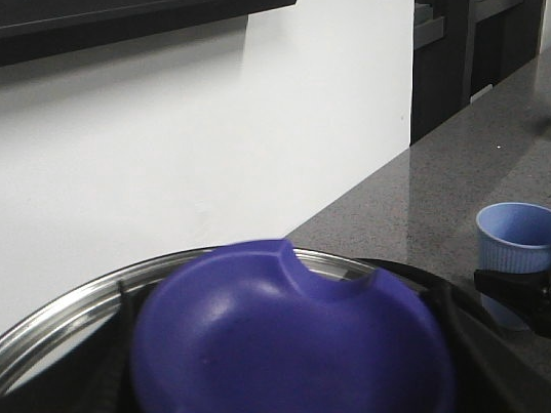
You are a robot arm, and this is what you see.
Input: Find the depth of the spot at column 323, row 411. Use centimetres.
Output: ~8.2 centimetres.
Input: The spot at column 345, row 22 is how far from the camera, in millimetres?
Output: ~661 millimetres.
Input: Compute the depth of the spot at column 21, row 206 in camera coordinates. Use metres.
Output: ~0.406 metres.
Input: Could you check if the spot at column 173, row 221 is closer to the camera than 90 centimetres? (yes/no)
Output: Yes.
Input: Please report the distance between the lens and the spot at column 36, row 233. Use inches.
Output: ~16.6 inches.
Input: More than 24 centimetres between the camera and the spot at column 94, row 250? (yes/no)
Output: Yes.
